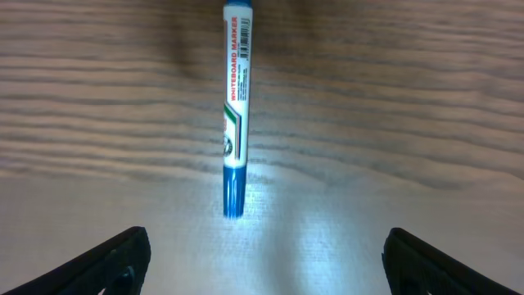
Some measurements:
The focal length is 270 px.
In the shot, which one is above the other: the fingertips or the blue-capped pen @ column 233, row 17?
the blue-capped pen @ column 233, row 17
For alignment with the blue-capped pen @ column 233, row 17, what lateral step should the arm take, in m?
0.015 to the left
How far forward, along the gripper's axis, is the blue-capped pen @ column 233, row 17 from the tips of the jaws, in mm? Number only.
85
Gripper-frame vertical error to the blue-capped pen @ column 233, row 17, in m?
0.072 up
